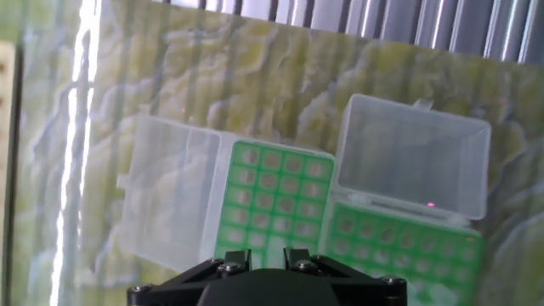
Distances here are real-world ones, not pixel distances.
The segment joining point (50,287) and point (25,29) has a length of 30.2 centimeters.
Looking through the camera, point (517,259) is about 44.5 centimeters away.
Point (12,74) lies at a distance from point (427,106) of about 46.6 centimeters.
